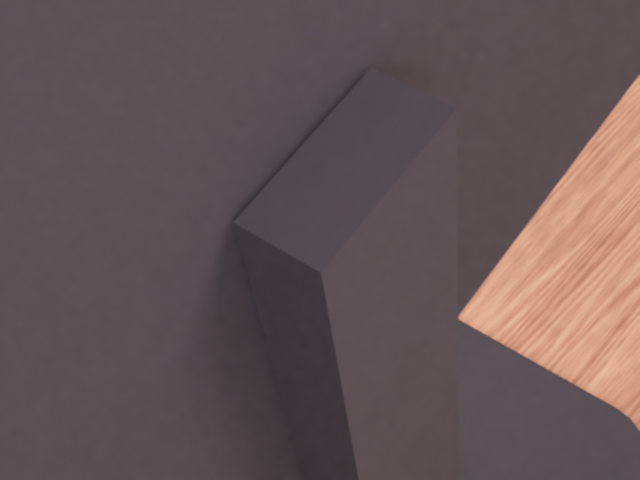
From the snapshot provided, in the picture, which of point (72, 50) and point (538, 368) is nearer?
point (72, 50)

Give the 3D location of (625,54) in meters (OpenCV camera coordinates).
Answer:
(0.124, -0.075, 0.490)

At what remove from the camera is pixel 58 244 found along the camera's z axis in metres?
0.226

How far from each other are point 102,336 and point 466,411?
1.017ft

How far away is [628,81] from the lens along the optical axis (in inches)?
20.22

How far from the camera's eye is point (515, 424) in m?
0.533

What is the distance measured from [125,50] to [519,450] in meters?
0.356

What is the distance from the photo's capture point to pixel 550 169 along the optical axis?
47.7 centimetres

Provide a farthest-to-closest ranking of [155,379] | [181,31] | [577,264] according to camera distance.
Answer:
[577,264]
[155,379]
[181,31]

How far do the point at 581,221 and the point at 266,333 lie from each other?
1.046 feet

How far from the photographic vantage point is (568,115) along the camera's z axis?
1.520ft

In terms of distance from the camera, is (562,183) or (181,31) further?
(562,183)

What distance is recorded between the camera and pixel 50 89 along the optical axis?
0.668 ft

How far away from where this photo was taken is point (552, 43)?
0.408 metres

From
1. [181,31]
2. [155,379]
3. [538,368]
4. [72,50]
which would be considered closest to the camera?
[72,50]

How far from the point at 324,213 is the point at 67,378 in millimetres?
68

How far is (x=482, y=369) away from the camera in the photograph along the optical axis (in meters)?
0.549

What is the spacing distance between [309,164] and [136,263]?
0.052 m

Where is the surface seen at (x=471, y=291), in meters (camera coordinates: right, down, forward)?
(0.058, 0.020, 0.465)

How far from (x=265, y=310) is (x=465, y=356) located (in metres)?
0.263

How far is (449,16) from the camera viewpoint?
1.072 ft

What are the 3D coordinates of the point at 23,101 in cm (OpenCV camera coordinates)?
(-4.9, -2.3, 19.9)

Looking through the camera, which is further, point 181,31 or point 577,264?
point 577,264
